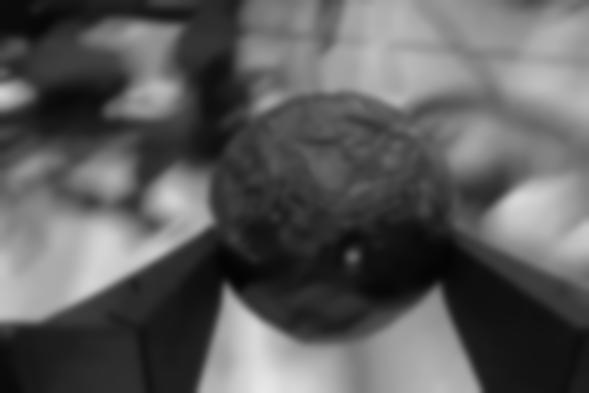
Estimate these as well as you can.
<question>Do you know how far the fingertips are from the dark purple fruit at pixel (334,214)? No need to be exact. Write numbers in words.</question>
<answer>three centimetres</answer>
